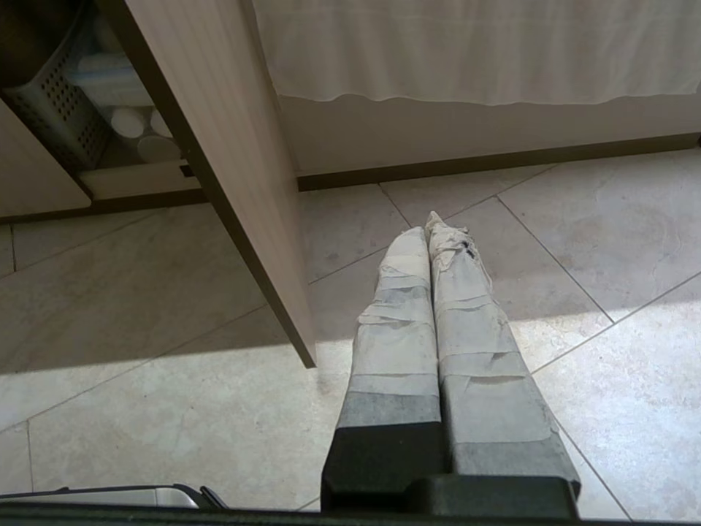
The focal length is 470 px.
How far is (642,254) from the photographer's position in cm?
83.5

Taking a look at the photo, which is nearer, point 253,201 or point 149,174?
point 253,201

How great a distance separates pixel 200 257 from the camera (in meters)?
0.959

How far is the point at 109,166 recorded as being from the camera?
38.74 inches

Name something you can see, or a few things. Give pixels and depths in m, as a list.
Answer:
- open door (228, 160): 0.438 m

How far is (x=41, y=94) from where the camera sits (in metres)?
0.884

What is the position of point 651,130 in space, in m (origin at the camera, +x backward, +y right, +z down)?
(-0.913, 0.616, -0.272)

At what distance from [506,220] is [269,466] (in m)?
0.613

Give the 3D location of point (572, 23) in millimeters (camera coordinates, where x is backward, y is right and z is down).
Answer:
(-704, 345, -372)

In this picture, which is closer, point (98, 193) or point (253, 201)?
point (253, 201)

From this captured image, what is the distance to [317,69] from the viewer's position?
771 mm

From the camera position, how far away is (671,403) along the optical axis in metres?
0.678

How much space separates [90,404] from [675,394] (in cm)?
93.9

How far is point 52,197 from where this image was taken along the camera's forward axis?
3.227 feet

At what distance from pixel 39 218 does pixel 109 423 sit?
540 millimetres

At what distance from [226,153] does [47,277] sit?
0.746 meters

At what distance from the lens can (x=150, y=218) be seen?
40.92 inches

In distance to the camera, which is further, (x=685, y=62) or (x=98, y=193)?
(x=98, y=193)
